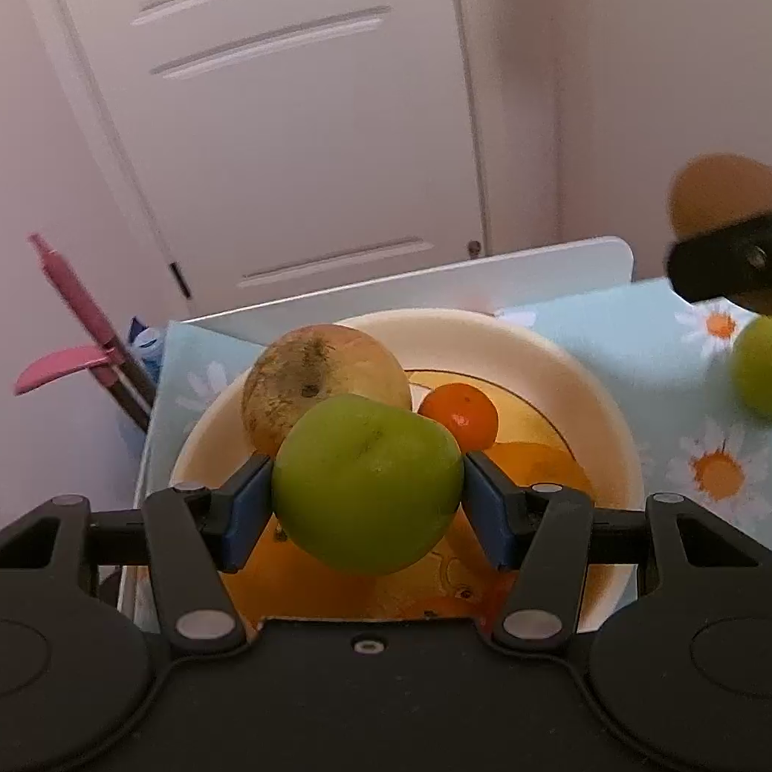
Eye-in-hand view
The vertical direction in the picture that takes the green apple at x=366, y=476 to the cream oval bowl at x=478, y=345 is up.
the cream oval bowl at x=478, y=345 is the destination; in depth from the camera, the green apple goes farther
